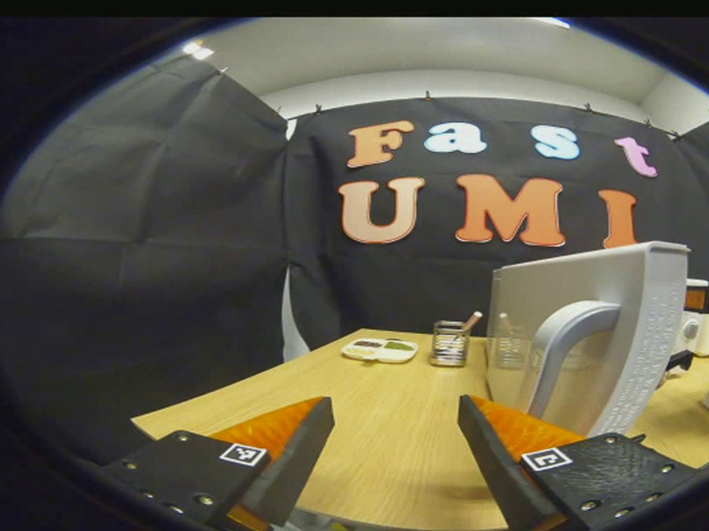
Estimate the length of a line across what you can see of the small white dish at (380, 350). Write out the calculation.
Physical span ≈ 17.1 cm
Edge pixels: (341, 350), (417, 352)
Apparent span = √((417 − 341)² + (352 − 350)²) = 76 px
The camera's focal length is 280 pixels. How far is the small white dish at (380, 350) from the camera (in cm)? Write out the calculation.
Depth = focal length × physical span / apparent span = 280 × 17.1 / 76 = 63.0 cm
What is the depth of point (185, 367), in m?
0.642
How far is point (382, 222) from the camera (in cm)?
99.7
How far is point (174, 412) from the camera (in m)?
0.262
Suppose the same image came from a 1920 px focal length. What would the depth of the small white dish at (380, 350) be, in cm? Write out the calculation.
Depth = focal length × physical span / apparent span = 1920 × 17.1 / 76 = 432.0 cm
